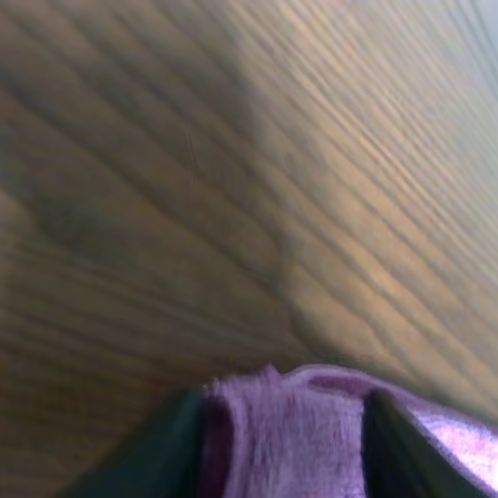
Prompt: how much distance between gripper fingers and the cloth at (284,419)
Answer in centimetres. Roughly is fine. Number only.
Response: 3

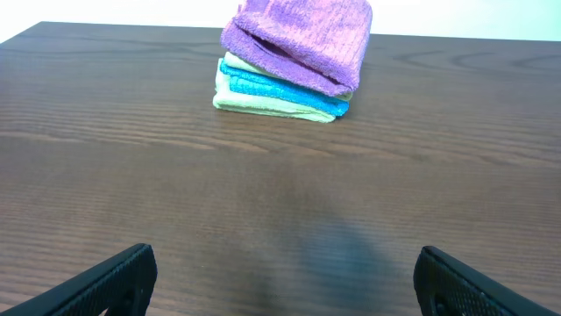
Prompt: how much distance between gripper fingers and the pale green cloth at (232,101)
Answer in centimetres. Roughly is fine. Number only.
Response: 28

